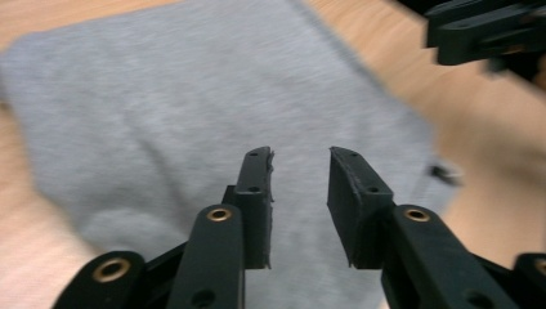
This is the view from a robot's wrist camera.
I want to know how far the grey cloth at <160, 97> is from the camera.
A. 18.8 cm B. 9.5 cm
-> A. 18.8 cm
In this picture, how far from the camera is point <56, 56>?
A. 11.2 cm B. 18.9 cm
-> B. 18.9 cm
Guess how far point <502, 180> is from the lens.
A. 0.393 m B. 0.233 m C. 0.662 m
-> B. 0.233 m
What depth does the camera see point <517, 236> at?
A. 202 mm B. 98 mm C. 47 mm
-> A. 202 mm
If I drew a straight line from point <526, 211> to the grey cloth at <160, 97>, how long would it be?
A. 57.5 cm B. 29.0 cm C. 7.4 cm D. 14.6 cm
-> B. 29.0 cm
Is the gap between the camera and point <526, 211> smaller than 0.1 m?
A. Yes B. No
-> B. No
